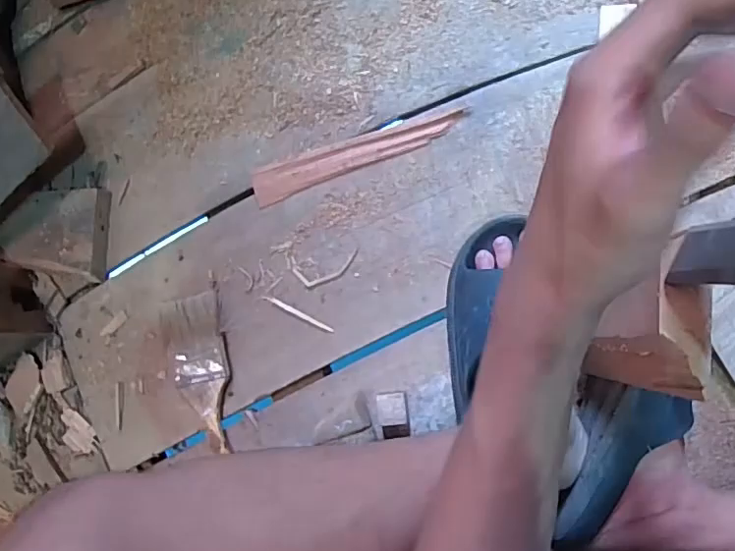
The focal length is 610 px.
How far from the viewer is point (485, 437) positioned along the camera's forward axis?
0.229 m

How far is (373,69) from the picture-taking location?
0.586m

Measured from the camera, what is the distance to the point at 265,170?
590 mm

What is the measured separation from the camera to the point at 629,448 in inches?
17.40

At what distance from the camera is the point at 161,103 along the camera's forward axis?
60.9 cm

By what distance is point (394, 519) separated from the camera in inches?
12.58

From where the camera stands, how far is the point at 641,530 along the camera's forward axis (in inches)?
17.99

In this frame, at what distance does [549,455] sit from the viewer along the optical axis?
0.235 metres

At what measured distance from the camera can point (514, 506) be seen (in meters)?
0.239
